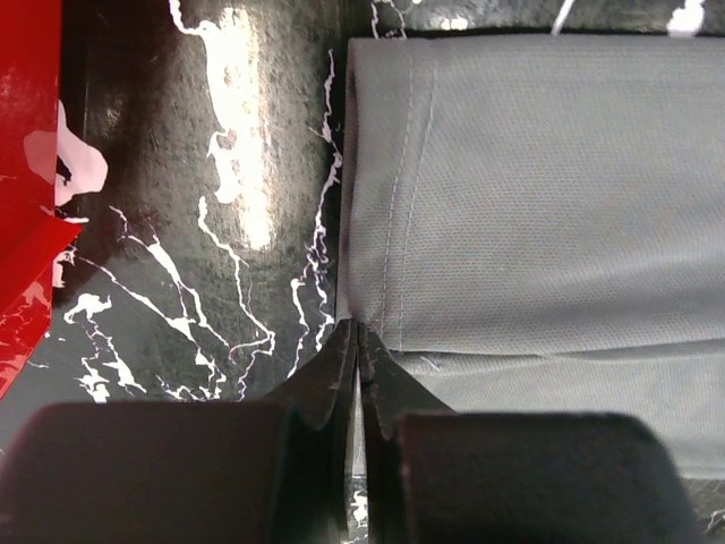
whether pixel 364,134 is farther from the viewer than pixel 168,246
Answer in JSON.
Answer: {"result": false}
does pixel 499,504 sit further than 2 cm away from the lens
Answer in JSON.
Answer: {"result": true}
distance from camera to pixel 186,348, in centimeters? Roughly is fine. Answer in JSON.
Answer: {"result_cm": 18}
Give me the range from the camera to pixel 206,91. Give it in centimeters. Roughly is fine. Answer in JSON.
Answer: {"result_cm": 12}
When you look at this photo, can you tell me which of the two, pixel 620,278 or pixel 32,500, is positioned farther away from the camera that took it? Answer in JSON.
Answer: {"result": "pixel 620,278"}
How far off is pixel 499,504 from pixel 32,500, in centimeters? Roughly is fine. Answer in JSON.
Answer: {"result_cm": 3}
